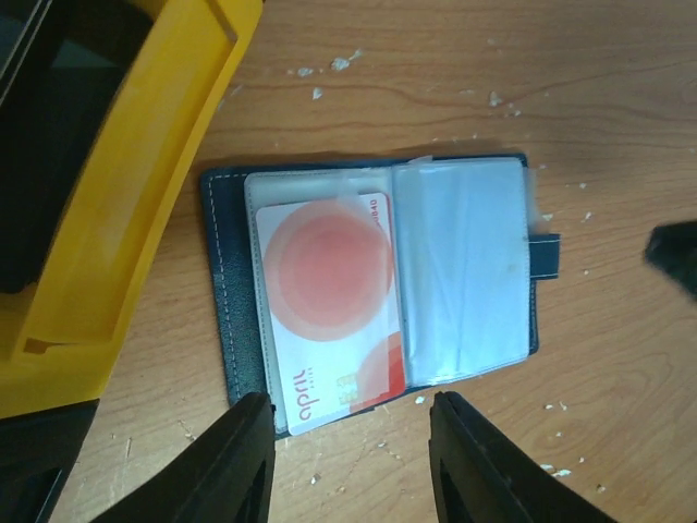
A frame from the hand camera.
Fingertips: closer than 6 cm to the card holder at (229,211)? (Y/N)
N.
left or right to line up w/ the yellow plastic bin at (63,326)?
Left.
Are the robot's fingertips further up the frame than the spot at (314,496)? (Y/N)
Y.
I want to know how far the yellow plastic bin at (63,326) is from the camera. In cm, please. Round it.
10 cm.
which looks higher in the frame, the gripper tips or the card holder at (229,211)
The card holder at (229,211).
